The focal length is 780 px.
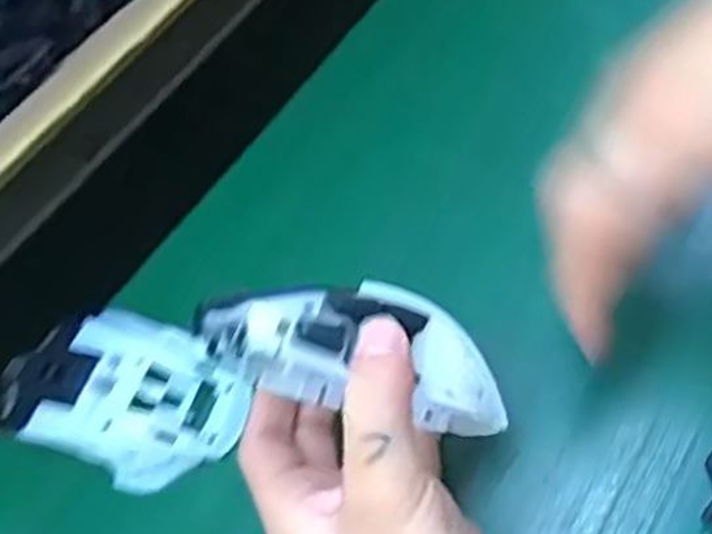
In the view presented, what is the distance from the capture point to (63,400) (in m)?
0.369

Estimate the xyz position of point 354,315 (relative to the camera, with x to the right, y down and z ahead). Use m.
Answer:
(0.002, 0.016, 0.273)

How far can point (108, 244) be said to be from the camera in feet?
1.632

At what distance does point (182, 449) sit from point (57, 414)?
0.051 meters

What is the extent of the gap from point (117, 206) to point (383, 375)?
294mm

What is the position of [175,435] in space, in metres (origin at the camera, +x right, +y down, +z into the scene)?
(-0.071, 0.071, 0.365)

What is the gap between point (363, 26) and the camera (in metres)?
0.495

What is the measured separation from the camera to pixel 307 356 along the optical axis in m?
0.264

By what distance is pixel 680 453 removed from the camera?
30.9 centimetres

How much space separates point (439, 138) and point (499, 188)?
0.049 meters

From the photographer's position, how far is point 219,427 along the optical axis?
0.370 m

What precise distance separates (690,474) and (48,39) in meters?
0.343

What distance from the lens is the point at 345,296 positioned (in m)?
0.272

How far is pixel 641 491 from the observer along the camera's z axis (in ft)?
1.010

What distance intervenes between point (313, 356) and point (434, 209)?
0.248 meters

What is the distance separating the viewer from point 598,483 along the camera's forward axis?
31.6 centimetres

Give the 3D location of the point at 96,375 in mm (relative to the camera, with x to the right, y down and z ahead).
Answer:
(-103, 45, 370)

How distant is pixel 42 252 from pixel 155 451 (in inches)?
6.66
